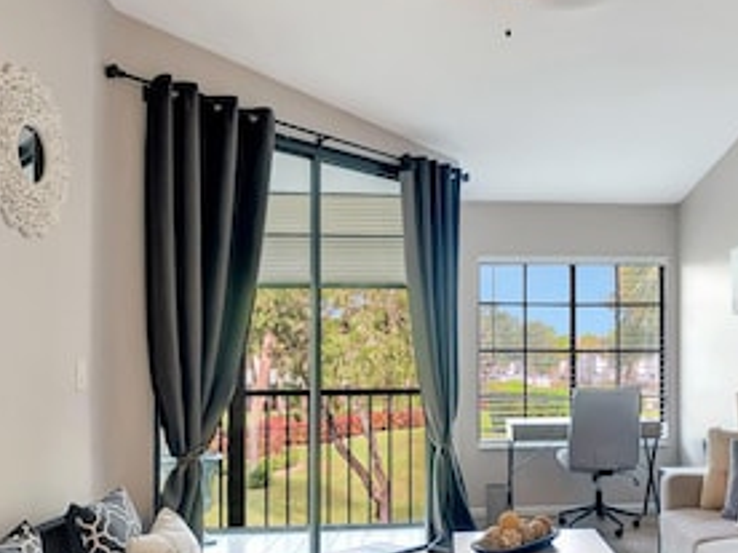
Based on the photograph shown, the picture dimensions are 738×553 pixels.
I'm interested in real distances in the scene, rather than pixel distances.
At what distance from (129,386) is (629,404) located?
120 inches

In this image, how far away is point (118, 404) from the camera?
3615mm

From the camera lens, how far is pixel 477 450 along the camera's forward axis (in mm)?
5741

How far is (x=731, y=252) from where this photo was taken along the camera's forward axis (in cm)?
465

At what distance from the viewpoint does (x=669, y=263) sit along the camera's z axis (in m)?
5.85

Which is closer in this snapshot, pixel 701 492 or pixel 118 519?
pixel 118 519

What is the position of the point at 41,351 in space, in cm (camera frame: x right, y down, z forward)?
(-116, 30, 306)

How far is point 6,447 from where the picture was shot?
9.11 ft

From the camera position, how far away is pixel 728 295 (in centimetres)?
468

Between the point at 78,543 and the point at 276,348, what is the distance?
1.84m

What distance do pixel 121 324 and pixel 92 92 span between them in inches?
39.1

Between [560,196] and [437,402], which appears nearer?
[437,402]

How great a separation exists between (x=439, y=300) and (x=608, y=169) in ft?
5.22

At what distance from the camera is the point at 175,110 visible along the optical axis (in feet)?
12.7

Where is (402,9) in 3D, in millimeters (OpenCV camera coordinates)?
(189, -1160, 3477)

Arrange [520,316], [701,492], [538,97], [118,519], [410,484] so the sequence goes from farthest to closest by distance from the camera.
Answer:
[520,316] > [410,484] > [538,97] > [701,492] > [118,519]

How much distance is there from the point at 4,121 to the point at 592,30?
2389 mm

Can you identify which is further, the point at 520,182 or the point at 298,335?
the point at 520,182

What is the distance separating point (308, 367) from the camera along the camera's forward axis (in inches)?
171

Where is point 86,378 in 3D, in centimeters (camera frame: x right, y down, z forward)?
(-112, 44, 337)

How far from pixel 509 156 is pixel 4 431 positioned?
3408 mm

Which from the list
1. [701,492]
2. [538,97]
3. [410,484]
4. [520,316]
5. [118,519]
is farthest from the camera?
[520,316]

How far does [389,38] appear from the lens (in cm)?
373
